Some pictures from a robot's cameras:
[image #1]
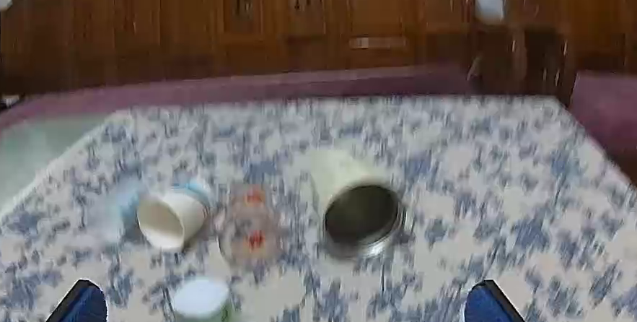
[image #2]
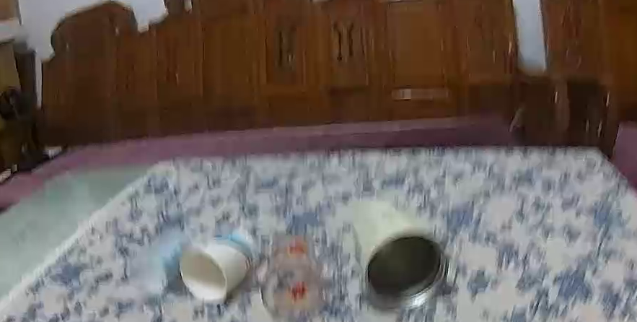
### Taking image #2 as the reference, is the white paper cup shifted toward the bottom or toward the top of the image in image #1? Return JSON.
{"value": "toward the top"}

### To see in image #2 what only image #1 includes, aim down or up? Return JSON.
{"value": "down"}

